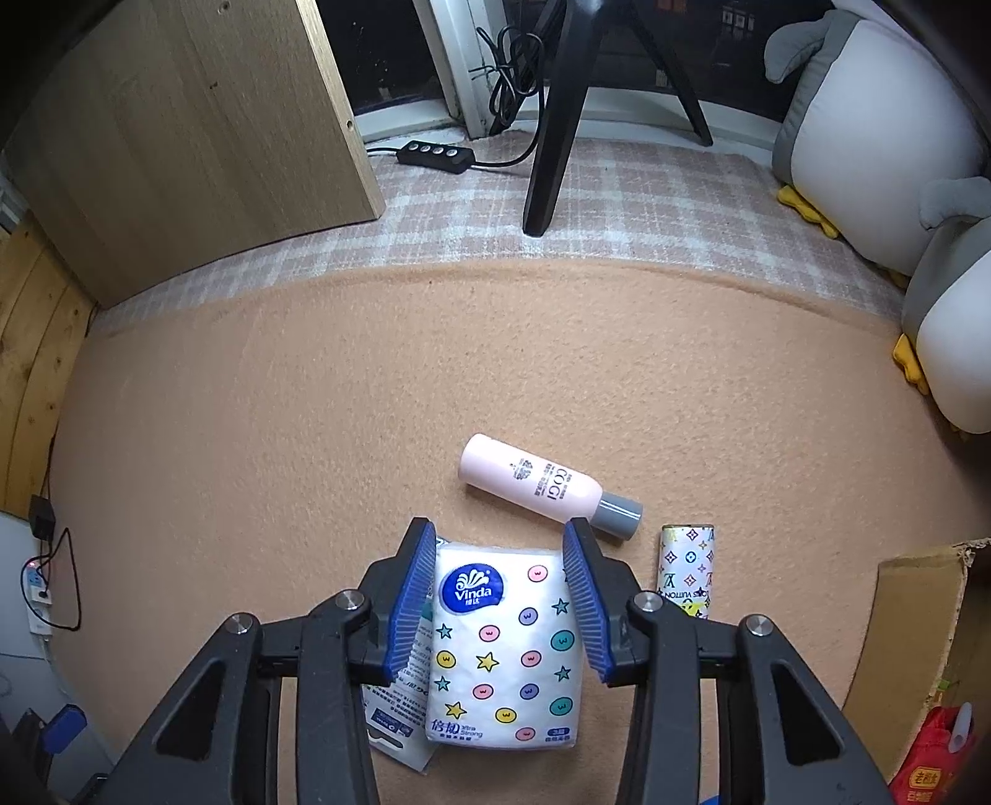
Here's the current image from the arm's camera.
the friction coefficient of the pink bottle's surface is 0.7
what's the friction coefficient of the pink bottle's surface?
it's 0.7.
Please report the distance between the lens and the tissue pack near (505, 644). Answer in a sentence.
In this image, the depth of the tissue pack near (505, 644) is roughly 4.2 in.
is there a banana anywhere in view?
no, there's no banana in view.
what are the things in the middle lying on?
a tan, fabric-like surface
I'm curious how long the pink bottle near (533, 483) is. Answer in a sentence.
Lengthwise, the pink bottle near (533, 483) comes in at around 2.8 in.
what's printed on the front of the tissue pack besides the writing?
it has colorful little round faces and stars on it.
